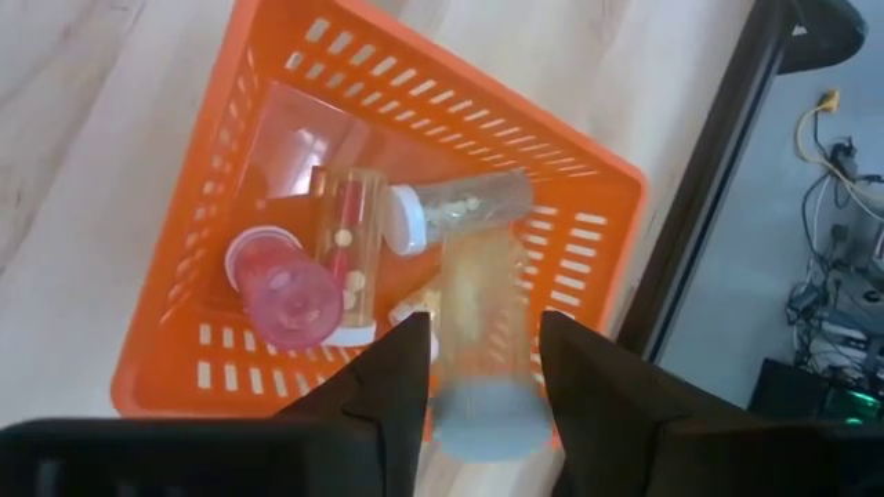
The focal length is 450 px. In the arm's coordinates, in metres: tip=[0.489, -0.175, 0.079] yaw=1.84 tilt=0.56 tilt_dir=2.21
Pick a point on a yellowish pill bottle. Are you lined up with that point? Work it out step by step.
Yellowish pill bottle: pixel (478, 311)
Where the gripper would land: (478, 322)
Offset right in the image ≈ 0.001 m
Offset up in the image ≈ 0.003 m
Image right, in the arm's axes = (cos(yaw), sin(yaw)) = (cos(1.84), sin(1.84)) = (-0.266, 0.964)
Image up, in the arm's axes = (-sin(yaw), cos(yaw)) = (-0.964, -0.266)
Move = offset right × image right + offset up × image up = 0.001 × (-0.266, 0.964) + 0.003 × (-0.964, -0.266) = (-0.003, 0.000) m
Goal = tip + move = (0.489, -0.175) + (-0.003, 0.000) = (0.486, -0.175) m
Distance to move = √((-0.003)² + 0.000²) = 0.003 m
Lined up (within 0.02 m)? 0.003 < 0.02, so yes
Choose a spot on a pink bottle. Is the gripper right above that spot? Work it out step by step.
Pink bottle: pixel (283, 293)
Where the gripper would land: (478, 322)
Offset right in the image ≈ -0.041 m
Offset up in the image ≈ 0.006 m
Image right, in the arm's axes = (cos(yaw), sin(yaw)) = (cos(1.84), sin(1.84)) = (-0.266, 0.964)
Image up, in the arm's axes = (-sin(yaw), cos(yaw)) = (-0.964, -0.266)
Move = offset right × image right + offset up × image up = -0.041 × (-0.266, 0.964) + 0.006 × (-0.964, -0.266) = (0.005, -0.041) m
Goal = tip + move = (0.489, -0.175) + (0.005, -0.041) = (0.494, -0.216) m
Distance to move = √(0.005² + (-0.041)²) = 0.041 m
Lined up (within 0.02 m)? 0.041 ≥ 0.02, so no
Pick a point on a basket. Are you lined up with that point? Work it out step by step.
Basket: pixel (580, 207)
Where the gripper would land: (478, 322)
Offset right in the image ≈ 0.081 m
Offset up in the image ≈ 0.023 m
Image right, in the arm's axes = (cos(yaw), sin(yaw)) = (cos(1.84), sin(1.84)) = (-0.266, 0.964)
Image up, in the arm's axes = (-sin(yaw), cos(yaw)) = (-0.964, -0.266)
Move = offset right × image right + offset up × image up = 0.081 × (-0.266, 0.964) + 0.023 × (-0.964, -0.266) = (-0.044, 0.072) m
Goal = tip + move = (0.489, -0.175) + (-0.044, 0.072) = (0.445, -0.103) m
Distance to move = √((-0.044)² + 0.072²) = 0.084 m
Lined up (within 0.02 m)? 0.084 ≥ 0.02, so no
